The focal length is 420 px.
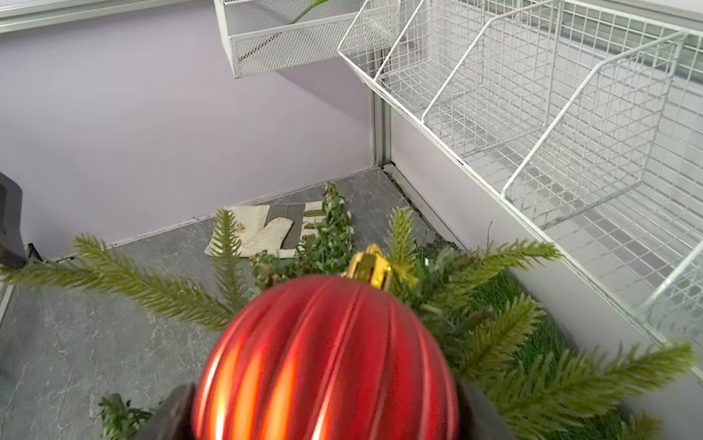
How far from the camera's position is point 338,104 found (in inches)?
32.42

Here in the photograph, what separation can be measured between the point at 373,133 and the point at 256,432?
845 mm

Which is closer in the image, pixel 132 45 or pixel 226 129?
pixel 132 45

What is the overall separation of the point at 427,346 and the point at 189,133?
0.743 meters

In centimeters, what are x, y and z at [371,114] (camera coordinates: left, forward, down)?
(-3.9, 86.2, -20.9)

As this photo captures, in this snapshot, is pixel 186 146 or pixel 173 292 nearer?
pixel 173 292

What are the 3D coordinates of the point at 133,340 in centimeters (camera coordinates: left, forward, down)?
(31.8, 60.5, 16.1)

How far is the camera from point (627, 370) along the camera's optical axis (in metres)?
0.150

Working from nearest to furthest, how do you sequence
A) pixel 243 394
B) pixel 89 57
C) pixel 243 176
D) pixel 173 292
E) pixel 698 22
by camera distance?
1. pixel 243 394
2. pixel 173 292
3. pixel 698 22
4. pixel 89 57
5. pixel 243 176

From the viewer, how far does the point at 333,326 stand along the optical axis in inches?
3.08

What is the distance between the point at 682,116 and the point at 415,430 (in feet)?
1.204

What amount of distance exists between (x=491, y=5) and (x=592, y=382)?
1.425 ft

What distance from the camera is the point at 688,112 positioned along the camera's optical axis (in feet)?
1.075

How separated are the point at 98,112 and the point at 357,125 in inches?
18.99

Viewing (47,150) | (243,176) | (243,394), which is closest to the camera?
(243,394)

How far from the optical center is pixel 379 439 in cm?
7.0

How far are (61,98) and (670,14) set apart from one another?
0.771 meters

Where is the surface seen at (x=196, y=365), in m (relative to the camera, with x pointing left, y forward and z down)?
(0.212, 0.574, 0.181)

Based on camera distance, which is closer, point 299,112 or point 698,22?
point 698,22

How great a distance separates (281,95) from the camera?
2.518 ft

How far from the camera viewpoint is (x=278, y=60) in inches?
23.61

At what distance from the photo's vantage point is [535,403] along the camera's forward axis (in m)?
0.169

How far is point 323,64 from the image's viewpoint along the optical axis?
0.771 m
